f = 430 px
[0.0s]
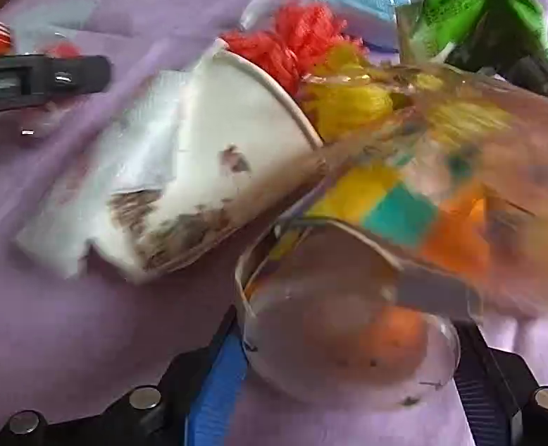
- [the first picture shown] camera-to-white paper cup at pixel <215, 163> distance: 14.6 cm.
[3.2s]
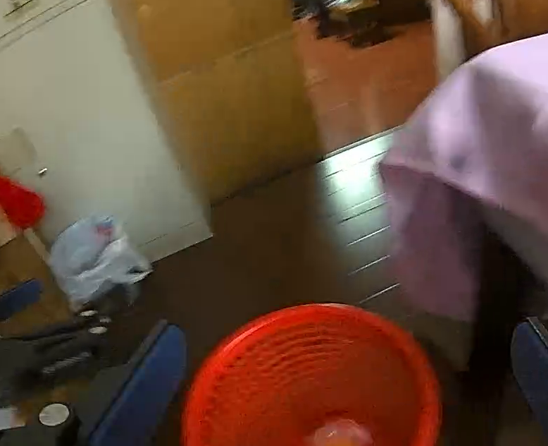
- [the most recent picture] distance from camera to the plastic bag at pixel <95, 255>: 123.4 cm.
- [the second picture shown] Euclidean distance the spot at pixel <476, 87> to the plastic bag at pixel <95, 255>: 120.2 cm.
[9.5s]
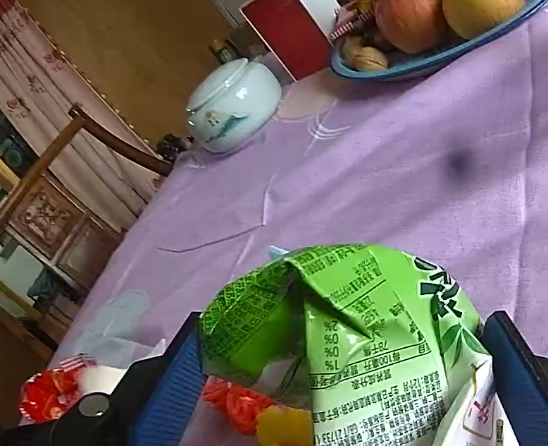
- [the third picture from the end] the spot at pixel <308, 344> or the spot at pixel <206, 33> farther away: The spot at pixel <206, 33>.
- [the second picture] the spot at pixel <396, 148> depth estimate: 32.2 cm.
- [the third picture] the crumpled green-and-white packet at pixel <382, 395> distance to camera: 9.0 cm.
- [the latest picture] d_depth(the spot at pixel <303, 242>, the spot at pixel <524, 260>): 14.0 cm.
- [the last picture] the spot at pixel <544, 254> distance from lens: 18.4 cm.
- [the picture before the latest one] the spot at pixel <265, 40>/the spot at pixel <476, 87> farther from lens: The spot at pixel <265, 40>.
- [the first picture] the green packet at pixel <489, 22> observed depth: 13.8 cm.
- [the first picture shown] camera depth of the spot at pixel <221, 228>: 15.0 cm.
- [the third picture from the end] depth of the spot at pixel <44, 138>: 22.8 cm.
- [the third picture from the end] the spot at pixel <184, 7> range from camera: 30.4 cm.
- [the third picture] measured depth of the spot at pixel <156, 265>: 48.9 cm.
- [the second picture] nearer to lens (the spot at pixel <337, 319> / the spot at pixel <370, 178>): The spot at pixel <337, 319>.
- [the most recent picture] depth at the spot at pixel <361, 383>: 9.2 cm.
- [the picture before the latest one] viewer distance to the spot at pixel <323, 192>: 151.0 cm.
